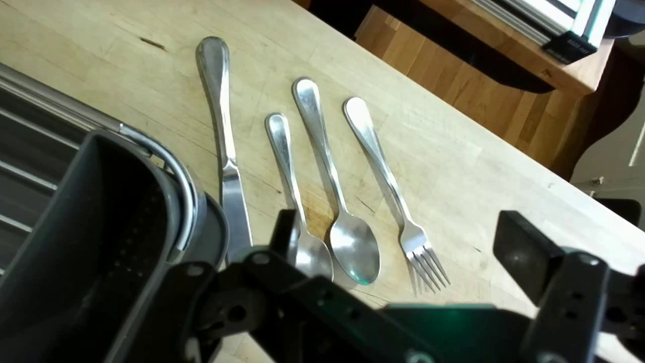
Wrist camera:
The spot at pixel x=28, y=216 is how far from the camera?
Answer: 0.246 m
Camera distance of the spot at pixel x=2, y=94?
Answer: 0.248 m
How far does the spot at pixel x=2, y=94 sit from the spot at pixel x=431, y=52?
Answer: 1.354 m
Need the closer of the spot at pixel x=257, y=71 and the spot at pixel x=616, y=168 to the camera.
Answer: the spot at pixel x=257, y=71
